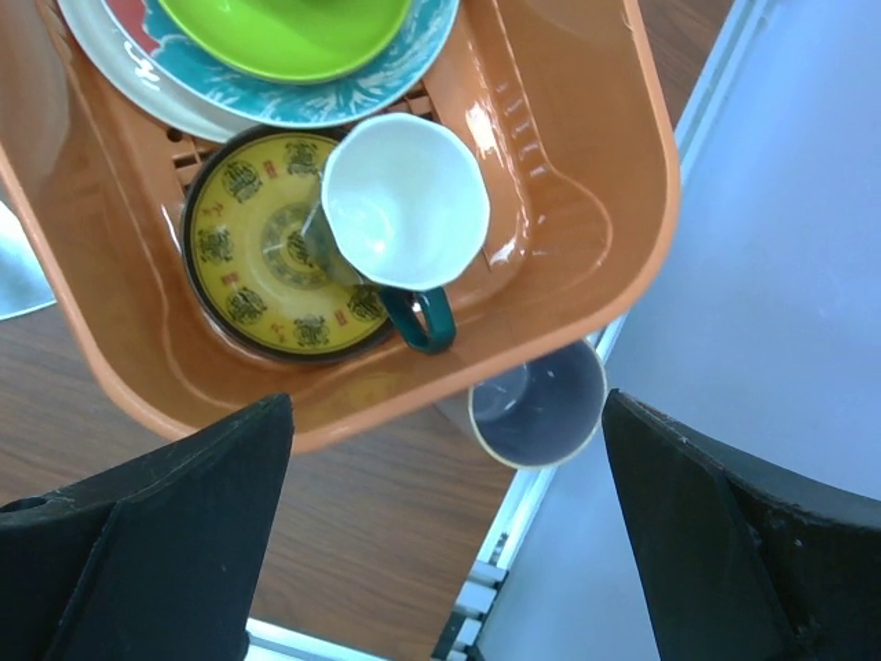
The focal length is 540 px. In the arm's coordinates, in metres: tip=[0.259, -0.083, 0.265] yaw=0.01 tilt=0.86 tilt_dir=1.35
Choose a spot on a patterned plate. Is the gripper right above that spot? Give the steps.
Patterned plate: at (258, 282)
Going straight down, the gripper lands at: (366, 353)
Error right in the picture ≈ -0.067 m
Error up in the picture ≈ 0.044 m
Picture right, in the arm's axes = (cos(yaw), sin(yaw)) = (cos(0.01), sin(0.01)) = (1.000, 0.010)
Picture up, in the arm's axes = (-sin(yaw), cos(yaw)) = (-0.010, 1.000)
Move = error right × picture right + error up × picture up = -0.067 × (1.000, 0.010) + 0.044 × (-0.010, 1.000) = (-0.067, 0.043) m
New position = tip + move = (0.259, -0.083) + (-0.067, 0.043) = (0.192, -0.040) m
Distance to move = √((-0.067)² + 0.043²) = 0.080 m
Lined up (within 0.02 m)? 0.080 ≥ 0.02, so no
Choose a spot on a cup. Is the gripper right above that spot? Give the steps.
Cup: at (432, 205)
Going straight down, the gripper lands at: (366, 353)
Error right in the picture ≈ 0.026 m
Error up in the picture ≈ 0.080 m
Picture right, in the arm's axes = (cos(yaw), sin(yaw)) = (cos(0.01), sin(0.01)) = (1.000, 0.010)
Picture up, in the arm's axes = (-sin(yaw), cos(yaw)) = (-0.010, 1.000)
Move = error right × picture right + error up × picture up = 0.026 × (1.000, 0.010) + 0.080 × (-0.010, 1.000) = (0.025, 0.080) m
New position = tip + move = (0.259, -0.083) + (0.025, 0.080) = (0.284, -0.003) m
Distance to move = √(0.025² + 0.080²) = 0.084 m
Lined up (within 0.02 m)? 0.084 ≥ 0.02, so no
